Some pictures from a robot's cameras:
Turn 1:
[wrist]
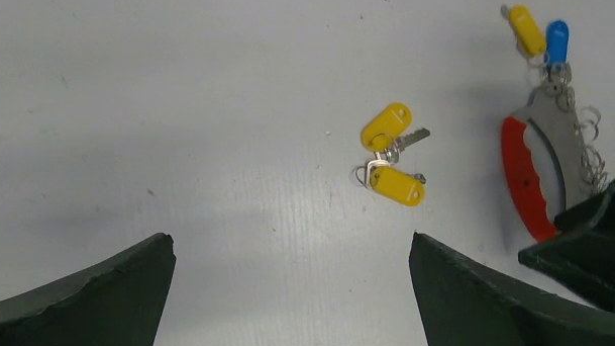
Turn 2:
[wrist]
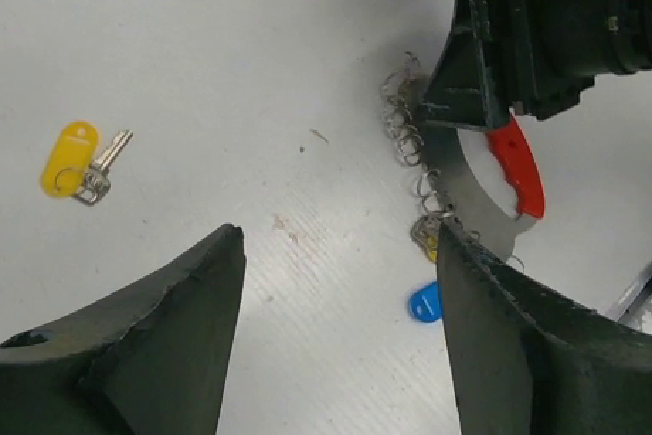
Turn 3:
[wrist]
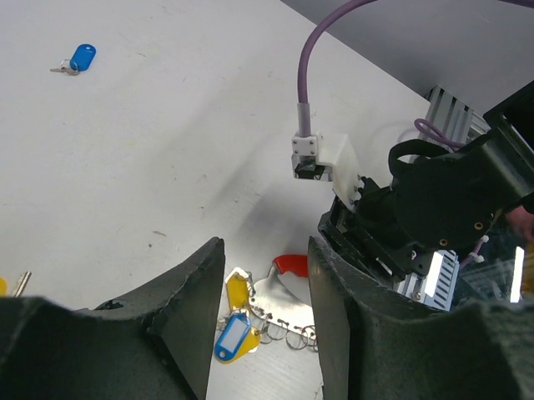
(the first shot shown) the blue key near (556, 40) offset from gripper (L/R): 0.237 m to the right
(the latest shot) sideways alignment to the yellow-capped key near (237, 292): 0.033 m to the left
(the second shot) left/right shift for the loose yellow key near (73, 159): 0.163 m to the left
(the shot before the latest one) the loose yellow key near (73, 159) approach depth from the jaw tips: 0.132 m
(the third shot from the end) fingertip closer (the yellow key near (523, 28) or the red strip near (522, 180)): the red strip
